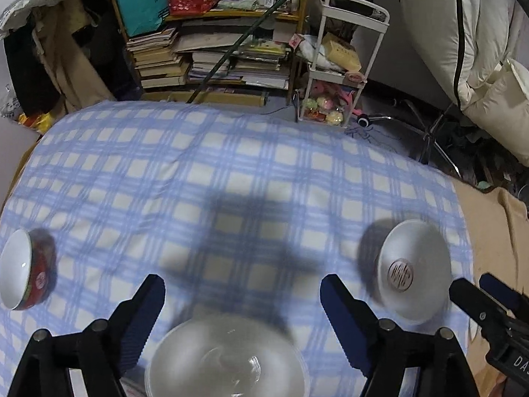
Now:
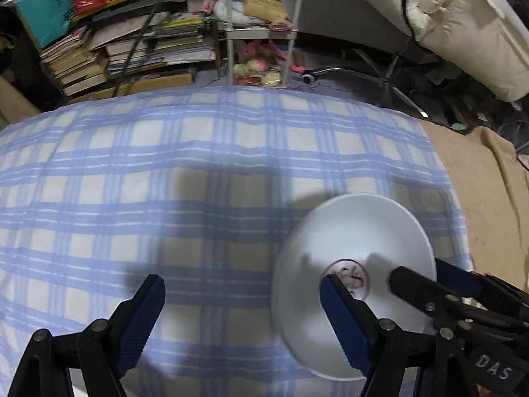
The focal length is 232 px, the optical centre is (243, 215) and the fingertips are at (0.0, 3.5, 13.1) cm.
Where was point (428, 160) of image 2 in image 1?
[454, 209]
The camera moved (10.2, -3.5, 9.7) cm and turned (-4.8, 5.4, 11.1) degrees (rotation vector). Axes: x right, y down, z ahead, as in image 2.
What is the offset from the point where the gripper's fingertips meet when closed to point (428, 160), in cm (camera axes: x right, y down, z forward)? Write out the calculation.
Match in image 1: (454, 209)
Lens distortion: too large to triangulate
Depth by eye ~ 20.9 cm
Right of the camera ~ 22.6 cm
Down from the camera ~ -6.6 cm
From the fingertips = (right, down, depth) - fingertips = (22.6, -6.6, 20.9) - (0.0, 3.5, 13.1) = (22.6, -10.1, 7.8) cm
Would closing now pinch that exact spot? no
